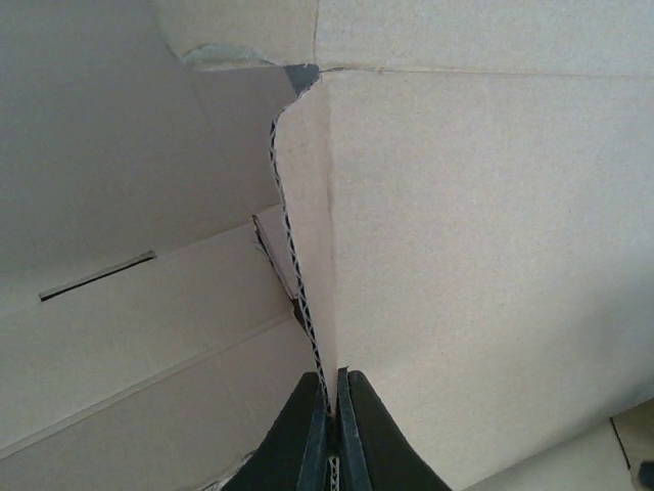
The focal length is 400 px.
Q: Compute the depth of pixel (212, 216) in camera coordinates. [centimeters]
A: 24.4 centimeters
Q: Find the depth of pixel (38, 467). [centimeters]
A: 18.6 centimeters
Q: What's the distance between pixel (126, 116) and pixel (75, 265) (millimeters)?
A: 94 millimeters
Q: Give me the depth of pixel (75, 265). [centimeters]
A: 21.5 centimeters
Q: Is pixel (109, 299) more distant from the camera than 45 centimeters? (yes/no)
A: No
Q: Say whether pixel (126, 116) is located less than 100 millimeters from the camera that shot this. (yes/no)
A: No
